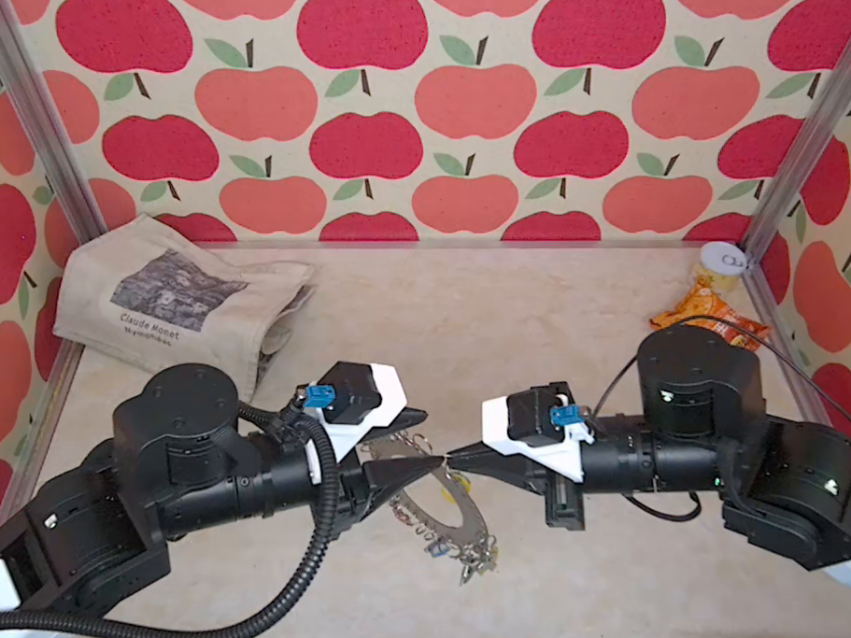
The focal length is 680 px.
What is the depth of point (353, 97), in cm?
106.6
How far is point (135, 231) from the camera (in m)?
1.199
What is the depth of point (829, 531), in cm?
41.3
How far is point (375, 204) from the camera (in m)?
1.224
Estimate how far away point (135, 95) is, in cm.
105.8
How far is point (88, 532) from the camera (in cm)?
41.0
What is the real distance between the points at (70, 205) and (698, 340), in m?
1.074
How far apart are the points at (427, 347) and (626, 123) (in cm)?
48.5
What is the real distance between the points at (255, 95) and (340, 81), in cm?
13.5
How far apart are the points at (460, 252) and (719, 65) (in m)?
0.497
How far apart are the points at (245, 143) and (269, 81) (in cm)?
12.3
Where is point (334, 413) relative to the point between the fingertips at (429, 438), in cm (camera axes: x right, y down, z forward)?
-6.5, -3.7, -11.5
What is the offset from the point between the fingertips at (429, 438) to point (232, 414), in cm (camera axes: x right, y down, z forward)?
-12.4, -4.0, -13.4
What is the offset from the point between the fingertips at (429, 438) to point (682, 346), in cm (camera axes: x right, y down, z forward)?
15.9, -7.7, -9.1
